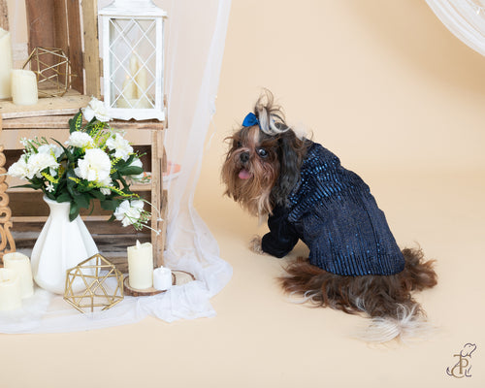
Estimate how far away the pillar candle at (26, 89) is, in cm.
224.4
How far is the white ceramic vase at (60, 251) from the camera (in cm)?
212.5
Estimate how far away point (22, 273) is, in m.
2.12
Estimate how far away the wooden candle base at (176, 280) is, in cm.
226.2
